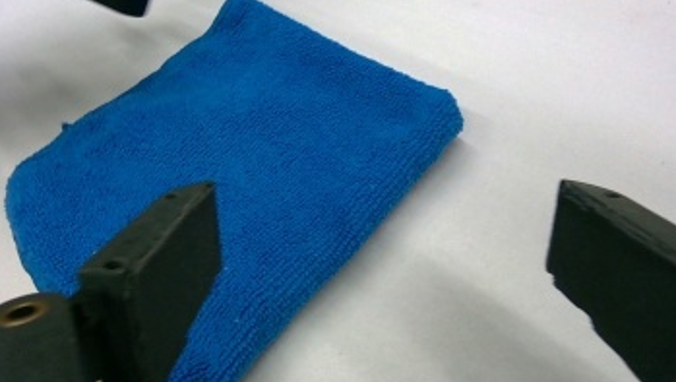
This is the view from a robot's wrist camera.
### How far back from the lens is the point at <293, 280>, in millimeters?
Its depth is about 146 millimetres.

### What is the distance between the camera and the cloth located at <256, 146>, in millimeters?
Approximately 184 millimetres.

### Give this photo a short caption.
Folded blue cloth between gripper jaws

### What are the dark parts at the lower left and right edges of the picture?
They look like the jaws of the gripper holding the camera.

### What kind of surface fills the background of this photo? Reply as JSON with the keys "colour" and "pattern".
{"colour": "white", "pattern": "plain"}

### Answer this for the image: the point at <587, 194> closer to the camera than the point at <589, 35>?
Yes

